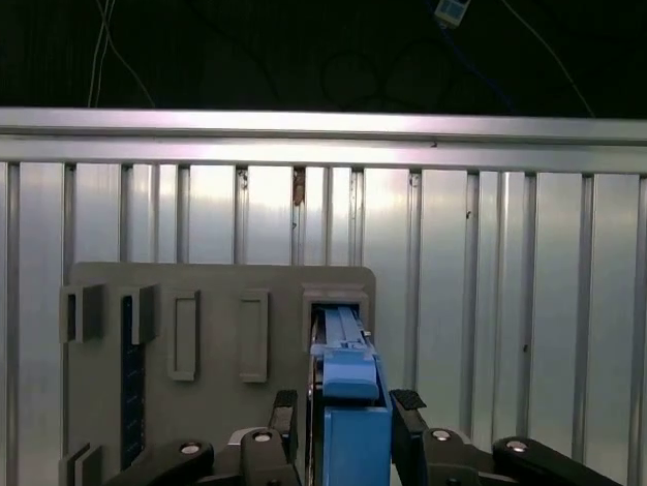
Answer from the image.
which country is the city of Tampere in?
Tampere is in Finland.
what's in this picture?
A black two-finger gripper is holding a blue part at a slot in a grey plate, which lies on a ribbed metal surface with a dark area and some cables behind it.
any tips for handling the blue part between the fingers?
Grip it just firmly enough to hold it and move it straight along the slot so it doesn't tilt or jam.
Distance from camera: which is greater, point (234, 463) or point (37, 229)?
point (37, 229)
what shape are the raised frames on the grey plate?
Tall, narrow rectangles
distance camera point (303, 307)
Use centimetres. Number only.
25
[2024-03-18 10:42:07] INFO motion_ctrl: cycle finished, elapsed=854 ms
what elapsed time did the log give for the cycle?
The log gives an elapsed time of 854 ms.
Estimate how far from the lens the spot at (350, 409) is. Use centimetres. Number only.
13
